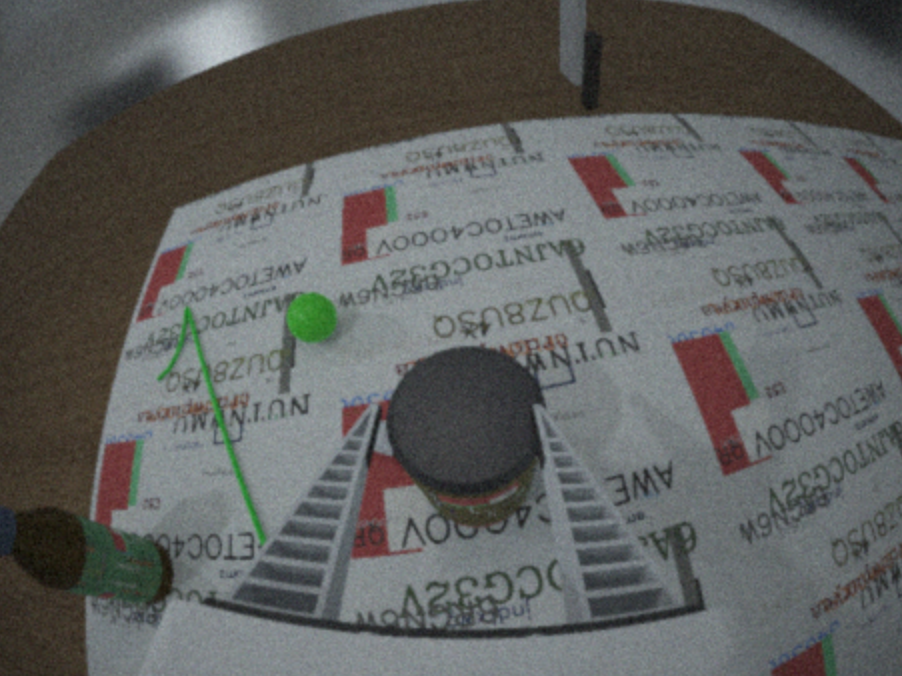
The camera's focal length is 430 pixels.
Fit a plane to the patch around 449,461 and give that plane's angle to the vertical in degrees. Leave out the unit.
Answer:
90
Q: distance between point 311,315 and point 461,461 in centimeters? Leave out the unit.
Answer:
20.0
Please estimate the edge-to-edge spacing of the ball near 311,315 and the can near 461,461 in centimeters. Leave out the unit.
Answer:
12.6
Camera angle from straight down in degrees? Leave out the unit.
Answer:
34
